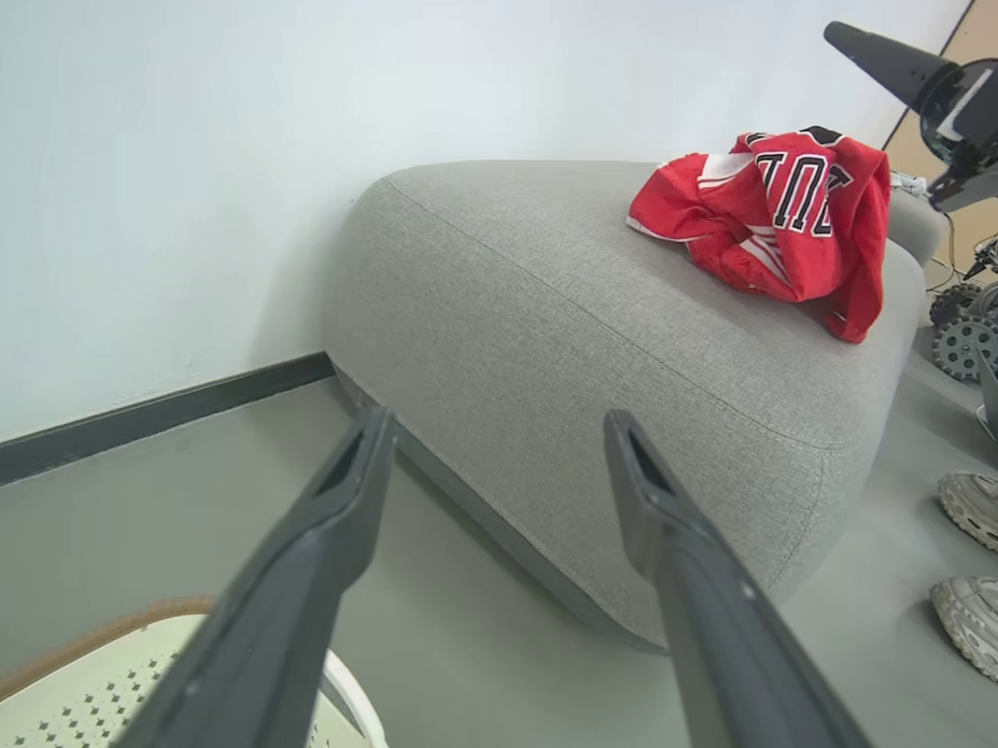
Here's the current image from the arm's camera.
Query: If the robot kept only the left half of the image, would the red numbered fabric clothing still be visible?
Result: no
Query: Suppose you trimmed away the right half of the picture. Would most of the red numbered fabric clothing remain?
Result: no
